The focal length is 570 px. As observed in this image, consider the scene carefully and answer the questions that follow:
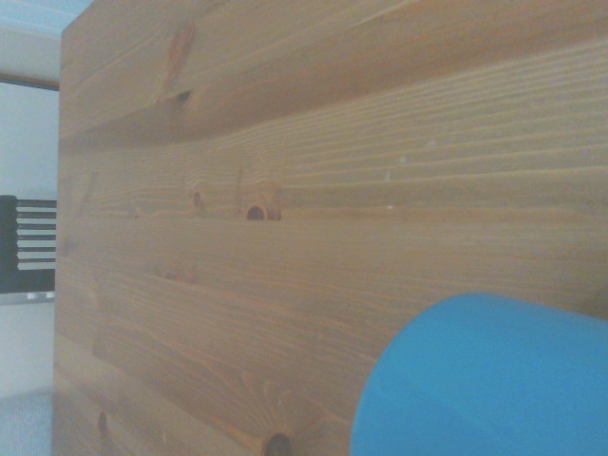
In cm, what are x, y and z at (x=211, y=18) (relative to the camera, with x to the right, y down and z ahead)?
(-6.3, -14.2, 39.2)

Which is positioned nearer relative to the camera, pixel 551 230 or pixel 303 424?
pixel 551 230

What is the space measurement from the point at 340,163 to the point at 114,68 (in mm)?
333

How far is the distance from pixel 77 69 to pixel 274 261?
1.346ft

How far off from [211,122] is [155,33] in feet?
0.410

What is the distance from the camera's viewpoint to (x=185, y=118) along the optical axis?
0.419 meters

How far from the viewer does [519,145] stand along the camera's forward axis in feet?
0.676

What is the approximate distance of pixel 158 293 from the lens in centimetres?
44.8

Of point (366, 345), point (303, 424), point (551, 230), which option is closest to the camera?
point (551, 230)

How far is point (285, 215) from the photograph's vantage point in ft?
1.042

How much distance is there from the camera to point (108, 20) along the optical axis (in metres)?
0.545

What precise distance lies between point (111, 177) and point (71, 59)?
7.29 inches

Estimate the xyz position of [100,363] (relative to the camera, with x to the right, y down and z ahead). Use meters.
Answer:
(-0.191, 0.127, 0.543)

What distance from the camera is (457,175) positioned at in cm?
22.7

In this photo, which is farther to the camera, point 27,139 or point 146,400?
point 27,139

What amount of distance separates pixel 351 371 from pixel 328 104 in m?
0.133

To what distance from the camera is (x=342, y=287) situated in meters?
0.278

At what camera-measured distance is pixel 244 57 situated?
14.09 inches

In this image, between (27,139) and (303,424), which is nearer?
(303,424)

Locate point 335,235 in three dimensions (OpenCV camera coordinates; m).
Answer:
(0.016, 0.004, 0.283)

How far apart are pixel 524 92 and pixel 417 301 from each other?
0.092m

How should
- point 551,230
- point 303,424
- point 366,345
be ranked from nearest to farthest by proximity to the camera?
point 551,230, point 366,345, point 303,424

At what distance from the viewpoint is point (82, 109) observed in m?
0.601
